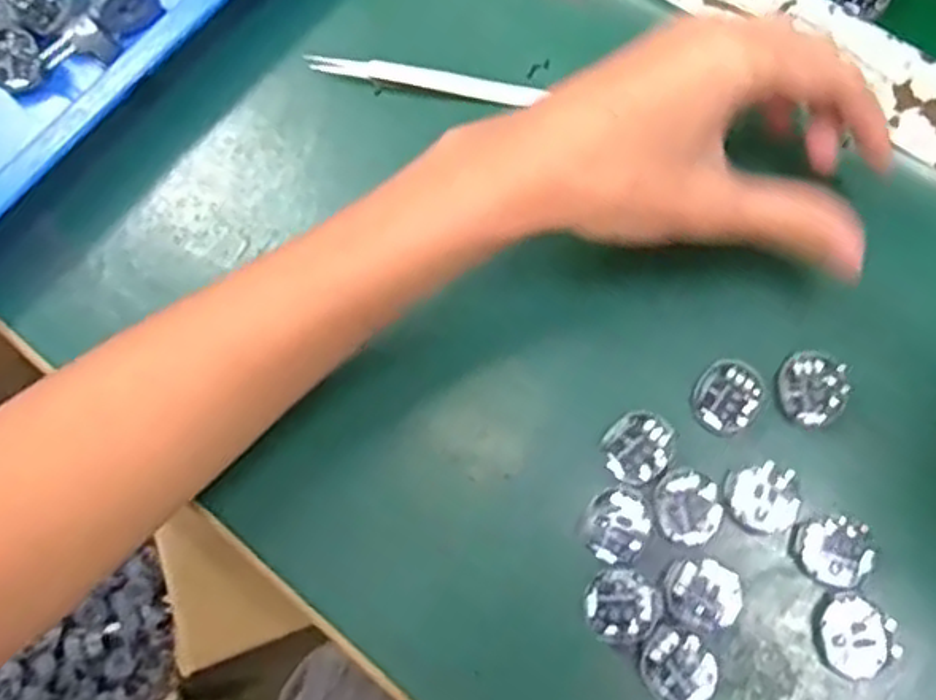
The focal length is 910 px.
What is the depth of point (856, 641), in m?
0.321
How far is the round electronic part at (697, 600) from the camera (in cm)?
32.8
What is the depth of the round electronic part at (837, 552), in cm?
33.3
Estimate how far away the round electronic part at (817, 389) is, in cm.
35.7
